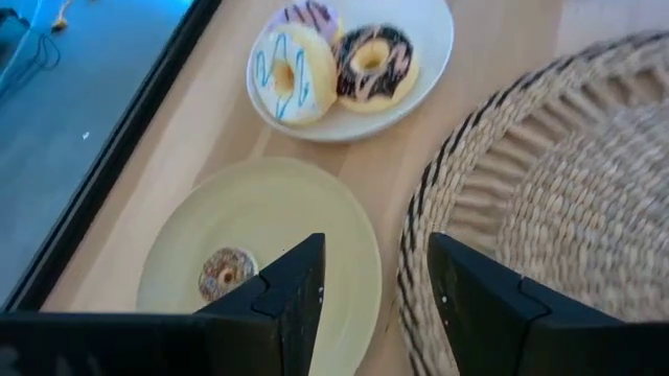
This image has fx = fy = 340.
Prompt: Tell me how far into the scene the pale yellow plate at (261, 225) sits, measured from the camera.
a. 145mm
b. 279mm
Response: b

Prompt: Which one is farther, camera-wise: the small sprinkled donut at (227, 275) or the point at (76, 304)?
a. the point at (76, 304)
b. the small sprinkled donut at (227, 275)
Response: a

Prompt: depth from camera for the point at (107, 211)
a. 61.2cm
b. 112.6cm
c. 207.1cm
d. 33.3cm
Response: d

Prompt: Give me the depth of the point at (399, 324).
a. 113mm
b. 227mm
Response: b

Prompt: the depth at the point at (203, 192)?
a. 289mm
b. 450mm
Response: a

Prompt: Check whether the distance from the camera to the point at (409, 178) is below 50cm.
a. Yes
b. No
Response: a

